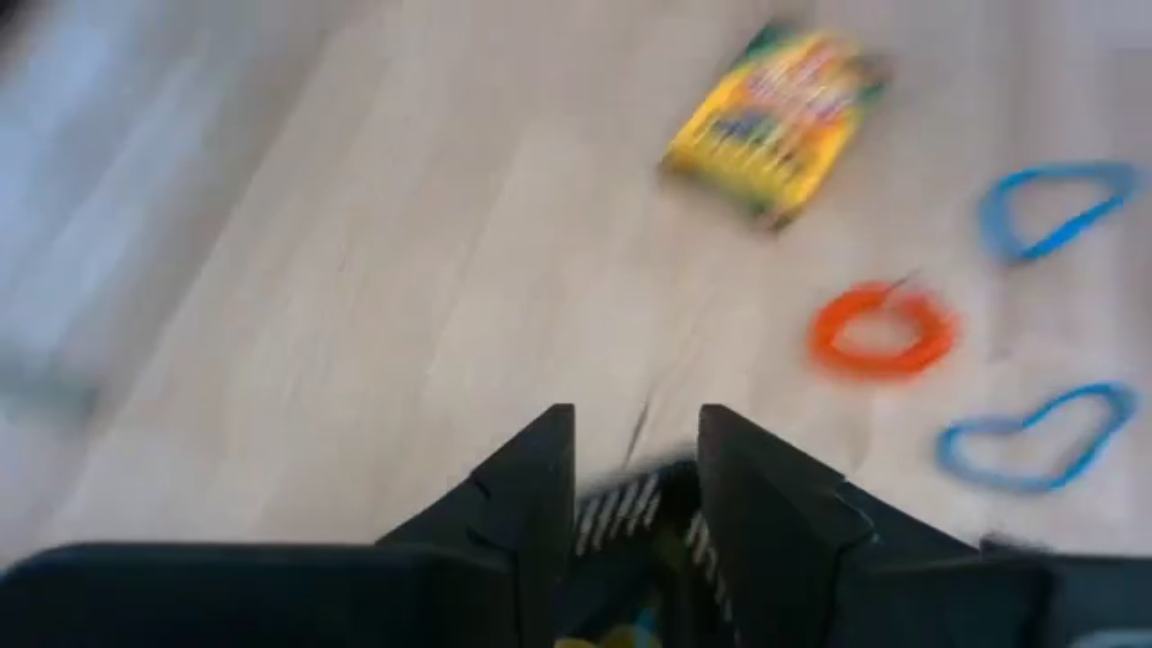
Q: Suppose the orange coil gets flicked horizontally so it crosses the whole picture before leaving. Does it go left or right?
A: Left
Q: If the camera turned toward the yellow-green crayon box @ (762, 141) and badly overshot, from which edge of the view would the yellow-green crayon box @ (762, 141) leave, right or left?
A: Left
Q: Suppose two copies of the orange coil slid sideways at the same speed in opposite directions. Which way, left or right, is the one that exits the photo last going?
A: Left
